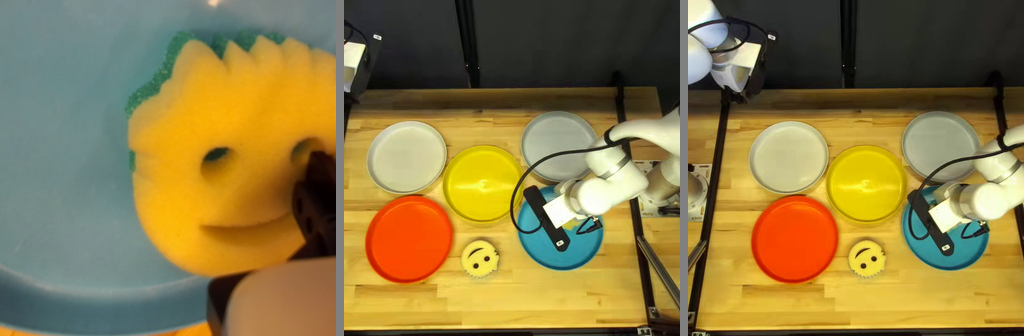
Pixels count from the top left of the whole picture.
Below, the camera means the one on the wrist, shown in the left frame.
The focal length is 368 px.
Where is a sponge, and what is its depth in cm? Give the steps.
Pixel: (256, 188)
Edges: (163, 255), (308, 46)
Size in pixels = sqrt((308 - 163)^2 + (255 - 46)^2) = 254 px
Physical size: about 9.7 cm
Depth = focal length * physical size / size in pixels = 368 * 9.7 / 254 = 14.1 cm
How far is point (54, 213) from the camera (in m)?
0.174
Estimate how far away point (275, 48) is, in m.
0.124
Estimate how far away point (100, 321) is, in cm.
20.3
